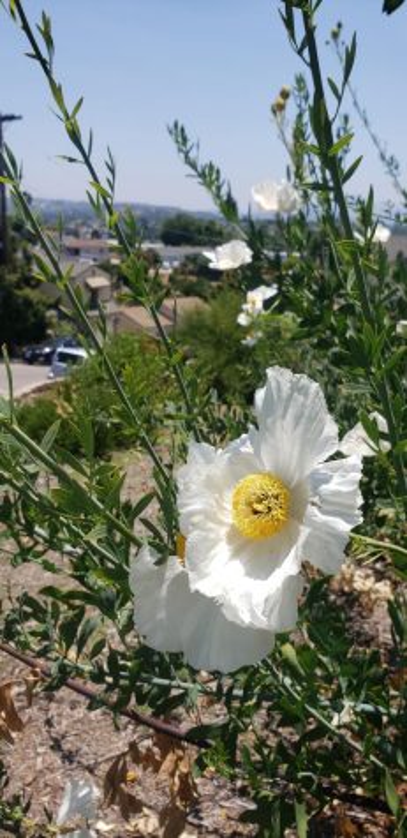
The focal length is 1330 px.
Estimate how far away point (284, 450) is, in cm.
60.6
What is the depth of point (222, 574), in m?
0.59
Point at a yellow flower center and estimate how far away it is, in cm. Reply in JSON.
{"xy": [259, 505], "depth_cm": 60.0}
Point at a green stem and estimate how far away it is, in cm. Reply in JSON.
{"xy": [323, 718], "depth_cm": 77.7}
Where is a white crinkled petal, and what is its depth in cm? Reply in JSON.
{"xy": [191, 620], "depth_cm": 60.0}
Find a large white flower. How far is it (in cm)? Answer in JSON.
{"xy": [270, 505], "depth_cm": 59.9}
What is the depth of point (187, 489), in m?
0.60
